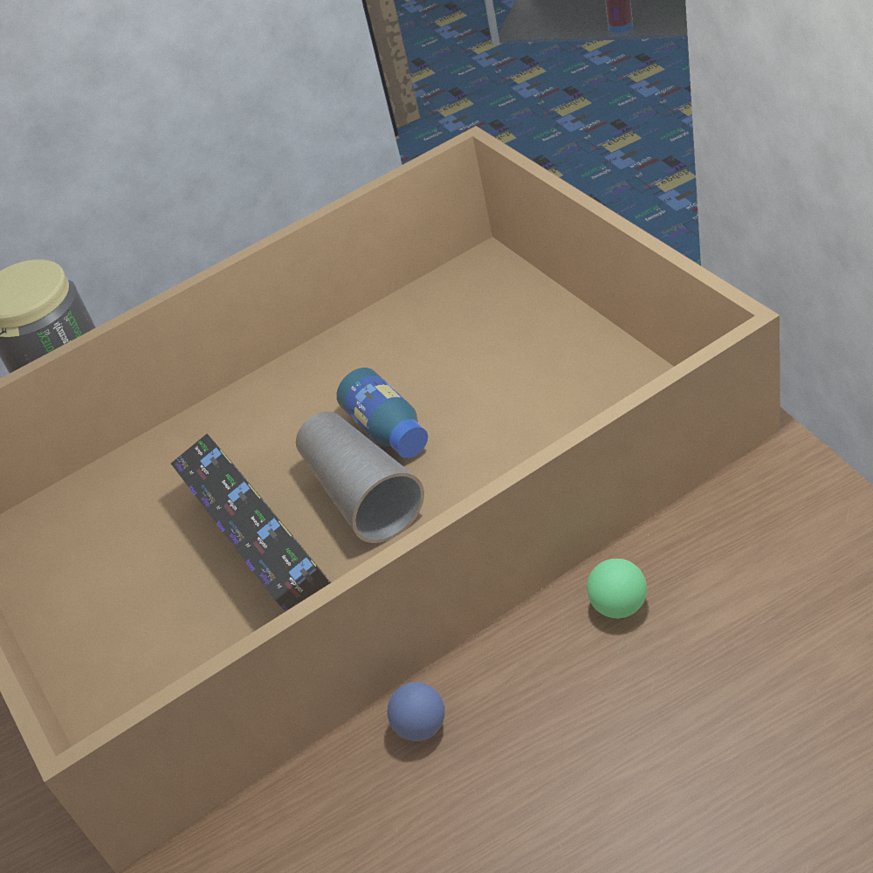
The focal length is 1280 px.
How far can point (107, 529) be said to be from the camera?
42.83 inches

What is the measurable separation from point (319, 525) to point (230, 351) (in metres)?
0.22

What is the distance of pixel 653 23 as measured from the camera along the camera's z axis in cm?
275.6

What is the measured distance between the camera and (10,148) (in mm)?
1461

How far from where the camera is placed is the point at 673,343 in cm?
107.6

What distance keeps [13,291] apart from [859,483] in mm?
722

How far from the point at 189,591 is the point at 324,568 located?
0.365 ft

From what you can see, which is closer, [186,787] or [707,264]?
[186,787]

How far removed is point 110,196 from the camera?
1.55 m

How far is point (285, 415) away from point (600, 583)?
0.37 m

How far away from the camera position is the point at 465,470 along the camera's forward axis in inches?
41.57

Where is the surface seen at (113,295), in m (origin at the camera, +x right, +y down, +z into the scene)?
(-0.412, -0.180, 1.631)

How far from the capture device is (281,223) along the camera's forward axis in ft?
5.53

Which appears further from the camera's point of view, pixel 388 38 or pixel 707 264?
pixel 388 38

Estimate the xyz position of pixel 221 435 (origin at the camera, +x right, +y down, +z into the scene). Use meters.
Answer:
(-0.193, -0.001, 1.146)

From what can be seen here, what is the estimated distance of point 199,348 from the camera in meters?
1.15

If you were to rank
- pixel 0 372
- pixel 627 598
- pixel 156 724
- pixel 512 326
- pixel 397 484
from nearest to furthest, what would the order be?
pixel 156 724, pixel 627 598, pixel 397 484, pixel 512 326, pixel 0 372

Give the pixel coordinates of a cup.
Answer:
(357,474)
